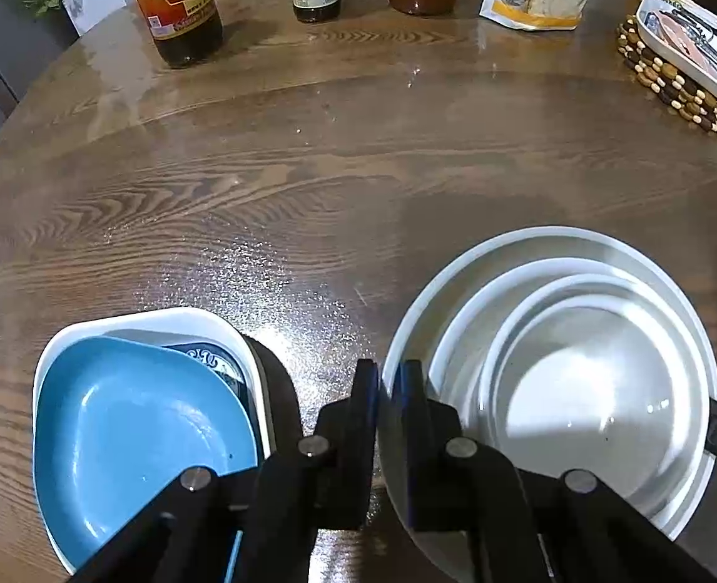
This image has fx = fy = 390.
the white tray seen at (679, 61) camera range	207 millimeters
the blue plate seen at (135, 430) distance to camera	160 millimeters
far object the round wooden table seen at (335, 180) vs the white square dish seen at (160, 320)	The round wooden table
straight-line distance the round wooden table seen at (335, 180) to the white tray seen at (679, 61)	333 millimeters
